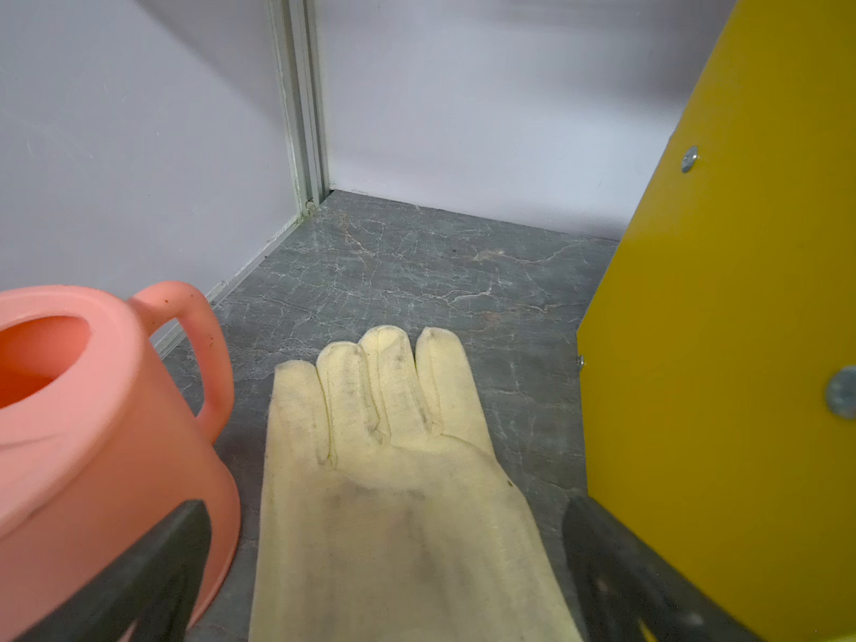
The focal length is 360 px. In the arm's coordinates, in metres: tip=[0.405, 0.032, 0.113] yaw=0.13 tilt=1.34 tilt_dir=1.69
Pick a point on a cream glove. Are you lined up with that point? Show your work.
Cream glove: pixel (393, 444)
Where the gripper would land if lowered straight down: (374, 623)
Offset right in the picture: about 0.012 m
Offset up in the picture: about 0.075 m
Picture right, in the arm's axes = (cos(yaw), sin(yaw)) = (cos(0.13), sin(0.13)) = (0.992, 0.130)
Picture up, in the arm's axes = (-sin(yaw), cos(yaw)) = (-0.130, 0.992)
Move = offset right * picture right + offset up * picture up = 0.012 * (0.992, 0.130) + 0.075 * (-0.130, 0.992) = (0.002, 0.076) m
Target = tip + move = (0.405, 0.032) + (0.002, 0.076) = (0.407, 0.108) m
Distance to move = sqrt(0.002^2 + 0.076^2) = 0.076 m
Lined up (within 0.02 m)? 0.076 >= 0.02, so no
